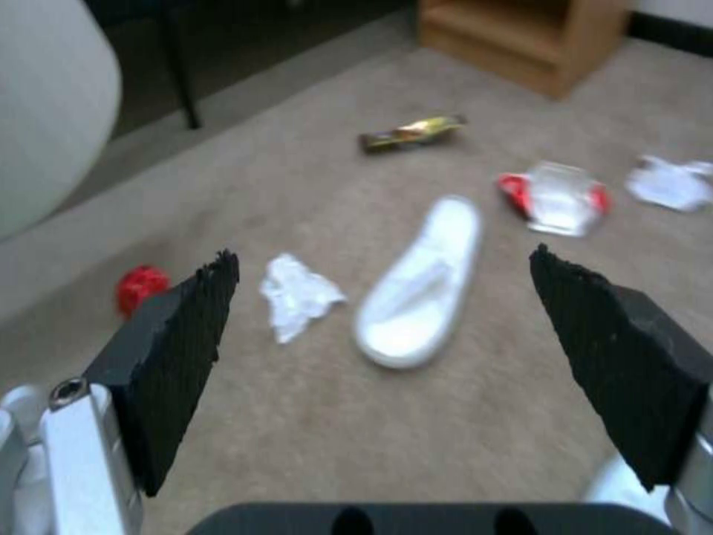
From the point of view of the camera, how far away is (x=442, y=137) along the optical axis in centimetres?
71.5

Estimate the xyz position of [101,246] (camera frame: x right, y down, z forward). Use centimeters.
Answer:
(-41.7, -2.6, 58.0)

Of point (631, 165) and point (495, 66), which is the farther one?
point (495, 66)

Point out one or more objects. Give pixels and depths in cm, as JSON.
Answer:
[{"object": "white slipper", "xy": [420, 286], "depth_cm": 45.8}]

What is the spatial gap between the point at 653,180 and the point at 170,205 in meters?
0.819

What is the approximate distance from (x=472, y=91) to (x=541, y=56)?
0.145 metres

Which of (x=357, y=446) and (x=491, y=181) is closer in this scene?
(x=357, y=446)

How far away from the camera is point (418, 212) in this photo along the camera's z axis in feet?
1.923

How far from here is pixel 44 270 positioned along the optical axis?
55.5cm

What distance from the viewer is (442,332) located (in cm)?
42.6

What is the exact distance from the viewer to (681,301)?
456mm

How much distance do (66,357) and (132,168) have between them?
35.3cm

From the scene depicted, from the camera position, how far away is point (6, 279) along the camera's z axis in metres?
0.547

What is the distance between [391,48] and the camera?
3.252 ft

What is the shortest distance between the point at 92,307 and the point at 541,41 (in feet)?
3.054

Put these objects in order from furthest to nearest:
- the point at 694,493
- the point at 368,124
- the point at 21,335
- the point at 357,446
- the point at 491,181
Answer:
the point at 368,124 > the point at 491,181 > the point at 21,335 > the point at 357,446 > the point at 694,493

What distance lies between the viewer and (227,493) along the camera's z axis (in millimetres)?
354

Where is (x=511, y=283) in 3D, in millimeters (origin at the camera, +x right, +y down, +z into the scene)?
(209, 16, 488)
